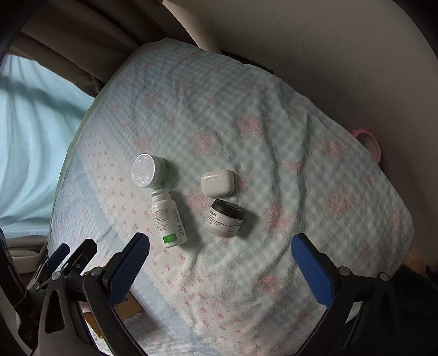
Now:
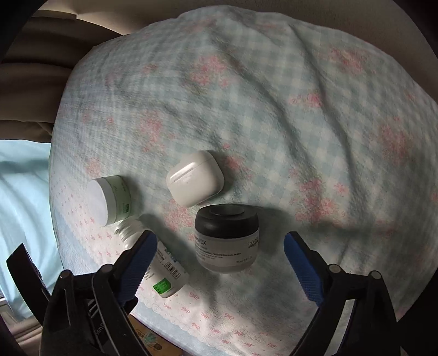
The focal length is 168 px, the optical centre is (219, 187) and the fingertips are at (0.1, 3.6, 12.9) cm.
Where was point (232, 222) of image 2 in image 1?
[232, 209]
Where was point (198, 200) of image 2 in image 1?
[215, 194]
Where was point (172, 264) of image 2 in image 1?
[182, 227]
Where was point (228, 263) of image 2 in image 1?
[222, 229]
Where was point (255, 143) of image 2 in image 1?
[257, 177]
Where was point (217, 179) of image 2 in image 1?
[231, 188]
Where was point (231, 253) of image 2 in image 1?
[226, 224]
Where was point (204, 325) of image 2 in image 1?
[177, 283]
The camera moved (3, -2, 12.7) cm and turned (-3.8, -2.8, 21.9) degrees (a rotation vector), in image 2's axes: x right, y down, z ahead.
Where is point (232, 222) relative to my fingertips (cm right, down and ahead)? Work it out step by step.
Same point in image 1: (232, 209)
Lens distortion: small
With the camera's turn undone = (232, 209) rotated by (3.8, 2.8, -21.9) degrees = (245, 190)
Shift in y = 190 - 222 = -32 px
Pixels from centre = 190 - 187 = 3 px
Depth = (focal length * move down - pixels from centre * move ahead) / shift = (168 * (-2) - 3 * 12.7) / (-32) = (-336 - 38.1) / (-32) = -374.1 / (-32) = 11.7 cm
Right of the camera = (x - centre x) * depth / focal length = (232 - 219) * 11.7 / 168 = 0.9 cm
Down from the camera = (y - centre y) * depth / focal length = (222 - 187) * 11.7 / 168 = 2.4 cm
From the fingertips = (right, down, depth) - fingertips = (0.9, 2.4, 11.7) - (0.1, 3.6, 12.9) = (0.8, -1.2, -1.2) cm
Would closing now pinch that exact spot? maybe
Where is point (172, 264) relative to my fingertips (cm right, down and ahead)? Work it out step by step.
Same point in image 1: (182, 227)
Lens distortion: too large to triangulate
Estimated depth ~ 18.1 cm
Right of the camera ~ -5.5 cm
Down from the camera ~ 9.2 cm
From the fingertips = (right, down, depth) - fingertips = (-5.5, 9.2, 18.1) - (0.1, 3.6, 12.9) = (-5.6, 5.6, 5.2) cm
Would closing now pinch that exact spot? no
